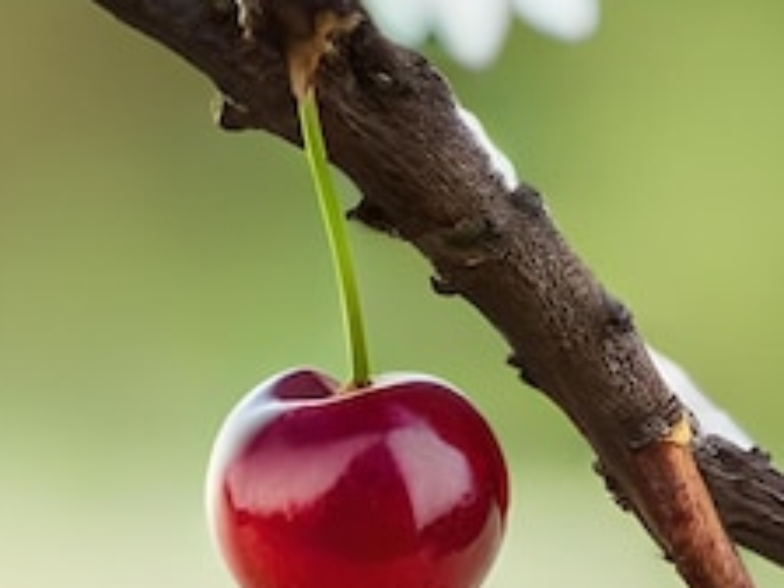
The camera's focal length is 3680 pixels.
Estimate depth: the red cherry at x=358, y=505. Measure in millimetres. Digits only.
298
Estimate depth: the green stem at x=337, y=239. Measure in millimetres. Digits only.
280
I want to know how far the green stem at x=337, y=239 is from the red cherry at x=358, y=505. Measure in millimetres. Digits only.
27
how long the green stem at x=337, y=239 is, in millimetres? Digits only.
24
